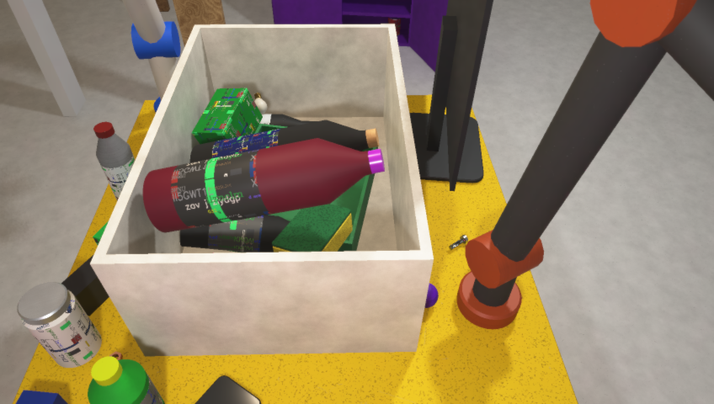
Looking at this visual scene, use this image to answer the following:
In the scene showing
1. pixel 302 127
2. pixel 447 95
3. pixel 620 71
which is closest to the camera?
pixel 620 71

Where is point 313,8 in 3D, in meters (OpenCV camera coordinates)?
(-0.239, -1.065, 2.784)

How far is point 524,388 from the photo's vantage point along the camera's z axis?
28.07 inches

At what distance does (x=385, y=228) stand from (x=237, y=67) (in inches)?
18.56

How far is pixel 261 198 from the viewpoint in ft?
2.09

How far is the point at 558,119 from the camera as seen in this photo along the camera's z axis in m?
0.51

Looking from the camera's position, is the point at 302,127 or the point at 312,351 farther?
the point at 302,127

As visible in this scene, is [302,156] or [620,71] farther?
[302,156]

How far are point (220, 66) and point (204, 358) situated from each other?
0.61 m

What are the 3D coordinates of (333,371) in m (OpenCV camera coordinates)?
(-0.033, 0.244, 0.728)

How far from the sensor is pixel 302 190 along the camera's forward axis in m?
0.63

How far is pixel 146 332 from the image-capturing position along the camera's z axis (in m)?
0.70

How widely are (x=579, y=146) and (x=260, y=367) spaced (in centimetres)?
52.0

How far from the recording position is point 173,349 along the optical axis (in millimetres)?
730

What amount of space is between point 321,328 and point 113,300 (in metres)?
0.27

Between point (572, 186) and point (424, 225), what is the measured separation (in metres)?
0.18

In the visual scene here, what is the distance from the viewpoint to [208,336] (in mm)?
706

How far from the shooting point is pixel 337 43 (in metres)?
1.03

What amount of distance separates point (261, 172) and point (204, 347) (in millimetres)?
282

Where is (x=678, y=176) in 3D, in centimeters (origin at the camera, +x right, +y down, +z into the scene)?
(136.0, -10.9, 213.8)

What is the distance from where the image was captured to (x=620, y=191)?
6.791 feet

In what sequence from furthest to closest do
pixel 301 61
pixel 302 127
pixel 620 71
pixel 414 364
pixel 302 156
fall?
pixel 301 61
pixel 302 127
pixel 414 364
pixel 302 156
pixel 620 71
